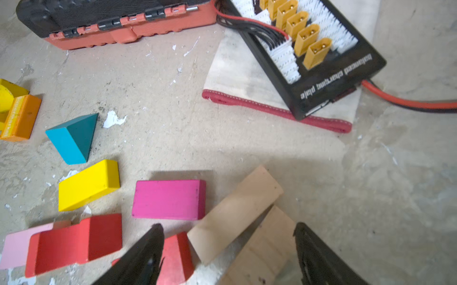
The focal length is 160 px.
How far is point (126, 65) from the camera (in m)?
0.211
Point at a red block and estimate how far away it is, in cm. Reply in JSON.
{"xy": [84, 241], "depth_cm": 12.6}
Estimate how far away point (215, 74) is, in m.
0.157
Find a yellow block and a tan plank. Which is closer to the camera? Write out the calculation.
Yellow block: pixel (96, 181), depth ≈ 15.5 cm
Tan plank: pixel (257, 191), depth ≈ 11.9 cm
Compare the depths: 11.9 < 15.5
Closer: tan plank
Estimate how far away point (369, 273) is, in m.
0.103
